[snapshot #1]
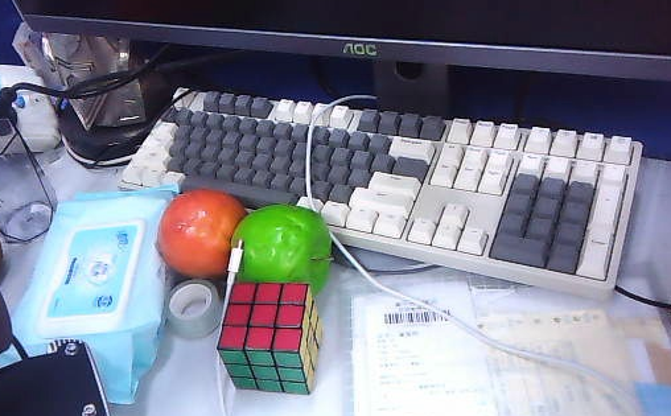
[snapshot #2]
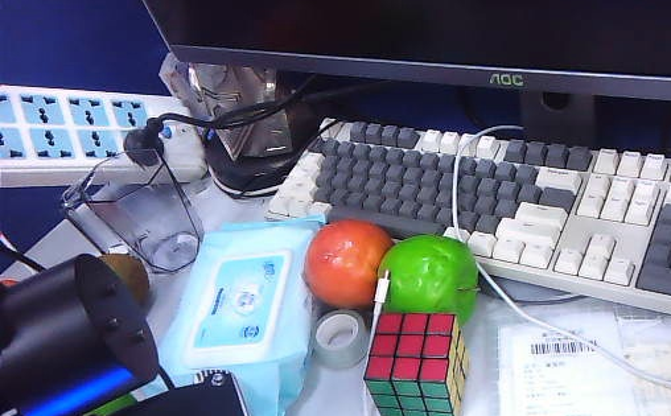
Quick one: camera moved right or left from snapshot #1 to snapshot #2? left
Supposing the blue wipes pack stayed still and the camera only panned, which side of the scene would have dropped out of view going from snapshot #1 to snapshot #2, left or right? right
